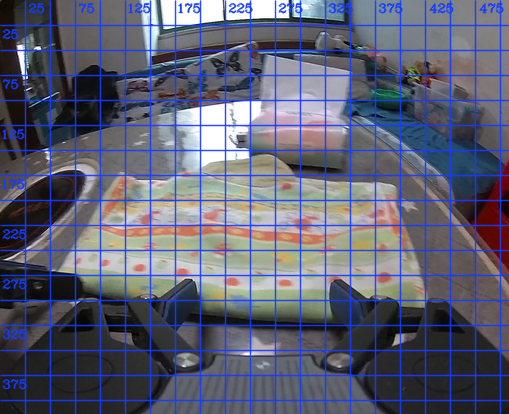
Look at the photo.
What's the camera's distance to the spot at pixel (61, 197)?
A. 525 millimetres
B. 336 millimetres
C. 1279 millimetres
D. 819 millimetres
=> B. 336 millimetres
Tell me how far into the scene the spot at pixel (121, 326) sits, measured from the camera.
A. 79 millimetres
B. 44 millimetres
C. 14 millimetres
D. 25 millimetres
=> A. 79 millimetres
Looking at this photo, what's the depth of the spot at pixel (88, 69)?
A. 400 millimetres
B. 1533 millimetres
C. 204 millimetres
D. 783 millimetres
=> B. 1533 millimetres
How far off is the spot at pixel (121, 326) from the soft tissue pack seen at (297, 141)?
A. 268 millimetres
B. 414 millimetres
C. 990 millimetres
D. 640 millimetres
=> A. 268 millimetres
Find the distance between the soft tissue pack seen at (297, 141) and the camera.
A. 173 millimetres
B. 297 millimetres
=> B. 297 millimetres
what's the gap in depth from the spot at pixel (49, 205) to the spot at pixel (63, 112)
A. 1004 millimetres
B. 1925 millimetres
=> A. 1004 millimetres
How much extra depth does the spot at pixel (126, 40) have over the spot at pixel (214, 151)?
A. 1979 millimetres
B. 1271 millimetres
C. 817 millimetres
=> B. 1271 millimetres
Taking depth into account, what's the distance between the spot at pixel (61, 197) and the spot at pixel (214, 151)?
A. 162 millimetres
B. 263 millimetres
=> B. 263 millimetres
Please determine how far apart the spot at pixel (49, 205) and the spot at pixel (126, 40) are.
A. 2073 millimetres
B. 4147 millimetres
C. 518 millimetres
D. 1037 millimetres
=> A. 2073 millimetres
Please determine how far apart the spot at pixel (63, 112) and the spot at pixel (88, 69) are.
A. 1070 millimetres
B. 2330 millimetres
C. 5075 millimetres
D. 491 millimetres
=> D. 491 millimetres
